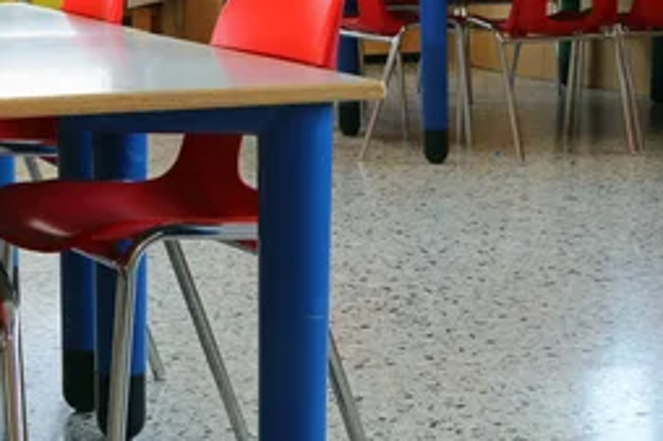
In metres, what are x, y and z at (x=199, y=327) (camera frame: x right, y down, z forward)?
(-0.20, 0.16, 2.52)

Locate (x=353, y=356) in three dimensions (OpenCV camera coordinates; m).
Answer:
(0.04, 0.25, 3.09)

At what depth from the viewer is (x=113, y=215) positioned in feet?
7.33

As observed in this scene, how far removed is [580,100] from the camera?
22.1ft

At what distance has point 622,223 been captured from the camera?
4.30 meters

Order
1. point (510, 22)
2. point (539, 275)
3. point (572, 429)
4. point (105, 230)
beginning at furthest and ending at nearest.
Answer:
point (510, 22), point (539, 275), point (572, 429), point (105, 230)

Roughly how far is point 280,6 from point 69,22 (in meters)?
0.56

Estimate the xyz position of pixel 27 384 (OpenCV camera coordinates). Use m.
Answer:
(-0.53, 0.28, 2.89)

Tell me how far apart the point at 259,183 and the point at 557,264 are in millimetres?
2030

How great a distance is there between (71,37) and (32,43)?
11 centimetres

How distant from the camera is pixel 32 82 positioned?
1.83 m

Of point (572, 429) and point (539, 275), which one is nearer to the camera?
point (572, 429)

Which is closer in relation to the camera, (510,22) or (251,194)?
(251,194)

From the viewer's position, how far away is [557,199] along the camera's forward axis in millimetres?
4634

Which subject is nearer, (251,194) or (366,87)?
(366,87)

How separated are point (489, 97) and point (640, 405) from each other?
4151 mm

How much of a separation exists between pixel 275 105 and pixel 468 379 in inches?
47.7

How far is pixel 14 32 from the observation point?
8.24 ft

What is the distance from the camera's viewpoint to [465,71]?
19.3 ft

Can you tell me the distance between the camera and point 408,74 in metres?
7.71

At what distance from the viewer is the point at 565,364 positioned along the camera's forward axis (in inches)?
120

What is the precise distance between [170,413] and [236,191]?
548 mm

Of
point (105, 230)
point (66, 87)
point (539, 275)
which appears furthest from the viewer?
point (539, 275)
